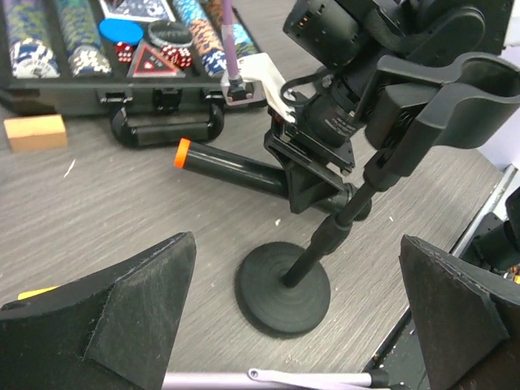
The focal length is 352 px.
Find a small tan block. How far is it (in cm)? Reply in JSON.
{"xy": [36, 131], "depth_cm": 36.4}
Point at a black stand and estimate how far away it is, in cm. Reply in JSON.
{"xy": [282, 288], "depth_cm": 37.8}
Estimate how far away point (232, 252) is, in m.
0.401
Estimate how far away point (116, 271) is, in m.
0.098
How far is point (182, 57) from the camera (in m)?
0.462
